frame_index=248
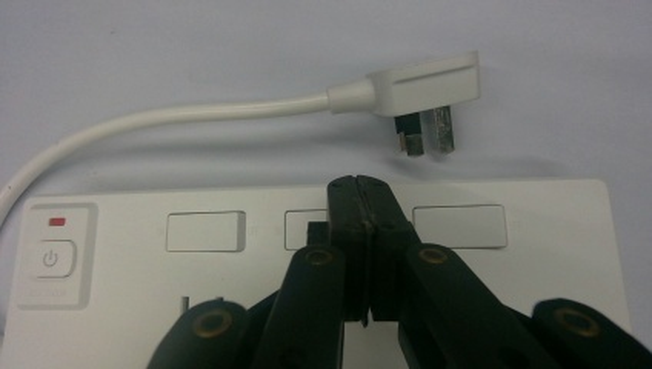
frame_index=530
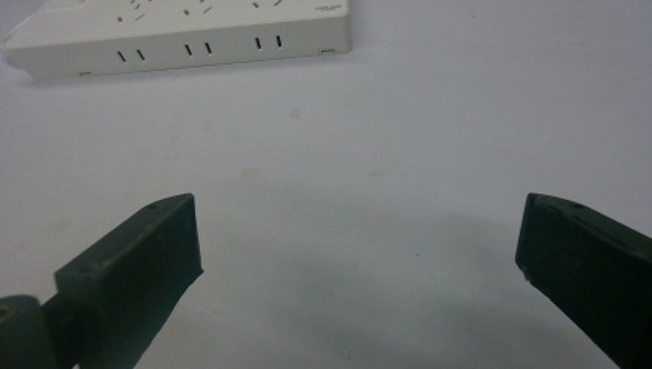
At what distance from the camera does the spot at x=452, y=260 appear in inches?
4.9 inches
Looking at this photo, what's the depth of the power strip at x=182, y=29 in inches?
7.7 inches
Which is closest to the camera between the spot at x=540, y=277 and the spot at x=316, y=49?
the spot at x=540, y=277
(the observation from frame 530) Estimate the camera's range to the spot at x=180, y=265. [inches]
3.2 inches
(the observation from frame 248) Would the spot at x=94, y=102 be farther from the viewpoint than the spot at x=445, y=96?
yes
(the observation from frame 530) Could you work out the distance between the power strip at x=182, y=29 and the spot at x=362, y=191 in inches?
5.7 inches
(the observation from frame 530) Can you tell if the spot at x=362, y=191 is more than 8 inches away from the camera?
no
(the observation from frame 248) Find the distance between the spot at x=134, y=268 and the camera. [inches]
4.8 inches
